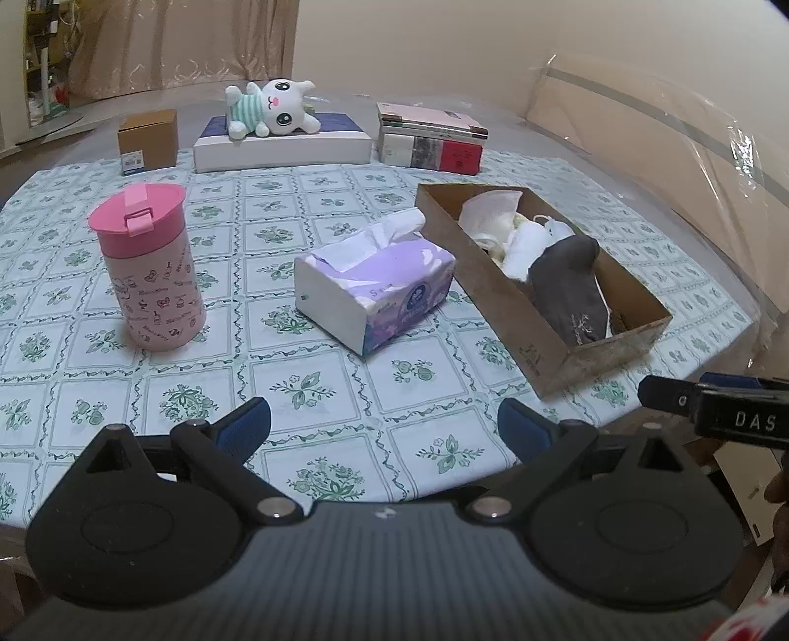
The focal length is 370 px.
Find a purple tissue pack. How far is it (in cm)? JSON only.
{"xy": [380, 286], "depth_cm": 31.4}
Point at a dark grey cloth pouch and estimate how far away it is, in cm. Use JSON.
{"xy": [567, 286], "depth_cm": 35.2}
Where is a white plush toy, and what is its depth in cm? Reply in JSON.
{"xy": [271, 106], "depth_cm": 60.6}
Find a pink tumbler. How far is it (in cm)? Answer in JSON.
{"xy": [148, 267], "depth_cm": 25.7}
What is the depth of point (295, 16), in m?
1.138
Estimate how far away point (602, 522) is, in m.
0.049
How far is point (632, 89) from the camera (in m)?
1.070
